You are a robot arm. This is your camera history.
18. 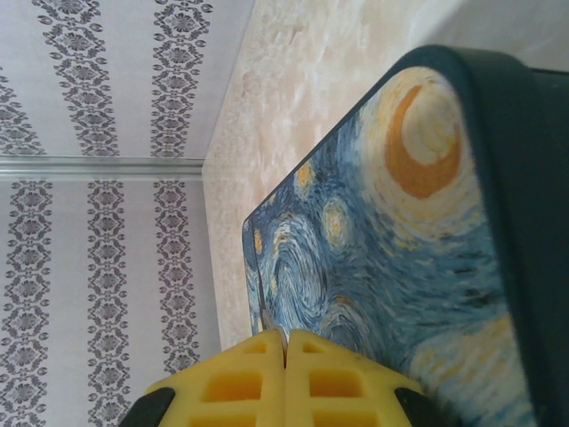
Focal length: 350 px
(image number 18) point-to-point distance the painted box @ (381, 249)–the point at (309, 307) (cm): 4.5
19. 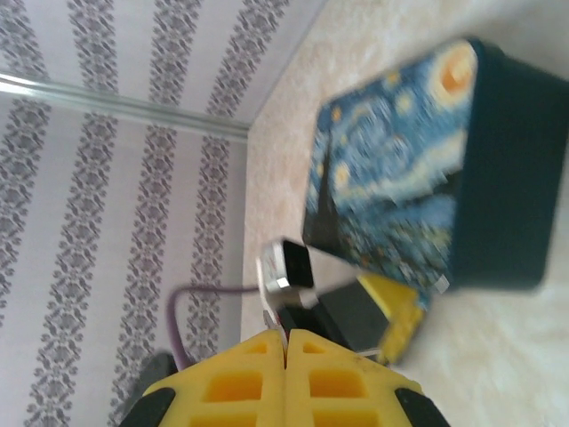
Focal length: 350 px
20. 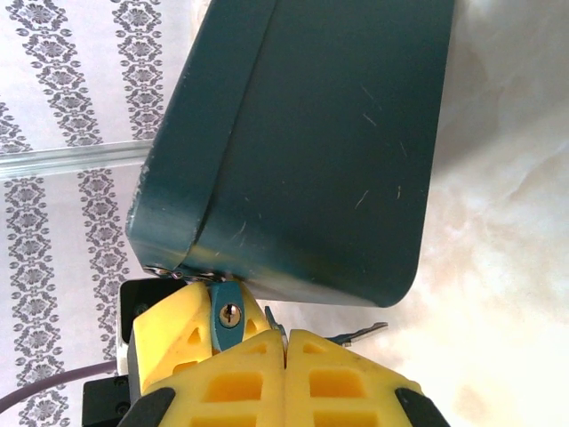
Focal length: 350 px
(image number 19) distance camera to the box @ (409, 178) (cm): 19.7
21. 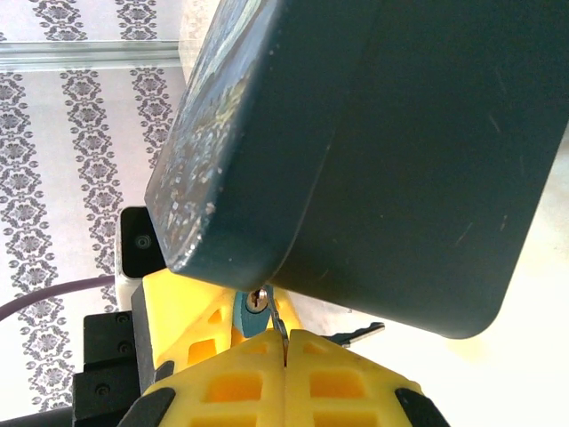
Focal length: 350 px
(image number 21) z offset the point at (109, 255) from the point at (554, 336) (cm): 54.1
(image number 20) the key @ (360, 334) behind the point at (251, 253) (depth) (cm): 15.1
